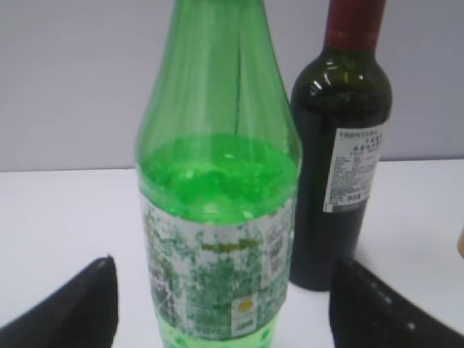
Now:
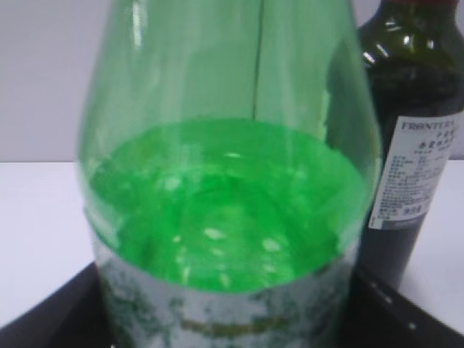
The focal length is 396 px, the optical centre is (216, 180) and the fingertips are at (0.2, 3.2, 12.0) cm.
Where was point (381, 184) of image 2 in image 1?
[329, 178]
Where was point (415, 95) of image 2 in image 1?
[348, 112]
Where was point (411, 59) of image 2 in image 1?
[346, 87]
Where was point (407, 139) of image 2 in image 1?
[344, 144]
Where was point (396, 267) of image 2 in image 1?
[349, 243]
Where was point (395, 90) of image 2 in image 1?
[335, 109]
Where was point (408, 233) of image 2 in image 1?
[354, 216]
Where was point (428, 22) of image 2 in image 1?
[355, 61]
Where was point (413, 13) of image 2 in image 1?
[345, 56]
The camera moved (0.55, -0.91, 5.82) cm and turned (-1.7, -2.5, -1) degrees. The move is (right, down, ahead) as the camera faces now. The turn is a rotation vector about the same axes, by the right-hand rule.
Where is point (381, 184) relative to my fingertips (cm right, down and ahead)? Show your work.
Same point in image 1: (329, 178)
Lens distortion: small
With the camera's turn undone = (329, 178) rotated by (1.7, 2.5, 1) degrees = (348, 168)
Disparity in x = 348 - 381 = -33 px
Pixels from centre = 348 - 216 = 132 px
Depth = (focal length × move right - pixels from centre × move ahead) / disparity = (396 × 0.55 - 132 × 5.82) / (-33) = (217.8 - 768.24) / (-33) = -550.44 / (-33) = 16.7 cm
Right of the camera = (x - centre x) × depth / focal length = (381 - 216) × 16.7 / 396 = 7.0 cm
Down from the camera = (y - centre y) × depth / focal length = (184 - 180) × 16.7 / 396 = 0.2 cm
From the fingertips = (right, down, depth) - fingertips = (7.0, 0.2, 16.7) - (0.2, 3.2, 12.0) = (6.8, -3.0, 4.7) cm
Between the fingers? no
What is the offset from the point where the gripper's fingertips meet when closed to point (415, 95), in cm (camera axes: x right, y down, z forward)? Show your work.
Same point in image 1: (348, 112)
Lens distortion: small
With the camera's turn undone = (348, 112) rotated by (1.7, 2.5, 1) degrees = (370, 101)
Disparity in x = 370 - 415 = -45 px
Pixels from centre = 370 - 216 = 154 px
Depth = (focal length × move right - pixels from centre × move ahead) / disparity = (396 × 0.55 - 154 × 5.82) / (-45) = (217.8 - 896.28) / (-45) = -678.48 / (-45) = 15.1 cm
Right of the camera = (x - centre x) × depth / focal length = (415 - 216) × 15.1 / 396 = 7.6 cm
Down from the camera = (y - centre y) × depth / focal length = (95 - 180) × 15.1 / 396 = -3.2 cm
From the fingertips = (right, down, depth) - fingertips = (7.6, -3.2, 15.1) - (0.2, 3.2, 12.0) = (7.4, -6.4, 3.1) cm
Between the fingers? no
